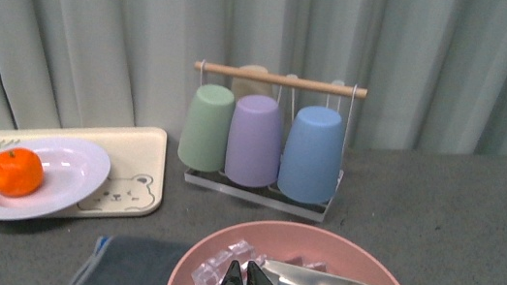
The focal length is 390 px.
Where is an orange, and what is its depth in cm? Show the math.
Position in the image: (16, 170)
Edges: (11, 149), (21, 194)
Size in the image = sqrt((21 - 11)**2 + (194 - 149)**2) = 46 px
True size ~ 7.1 cm
Depth = focal length * true size / size in the image = 390 * 7.1 / 46 = 60.2 cm
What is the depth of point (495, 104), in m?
0.687
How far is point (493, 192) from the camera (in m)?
0.615
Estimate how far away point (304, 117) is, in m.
0.467
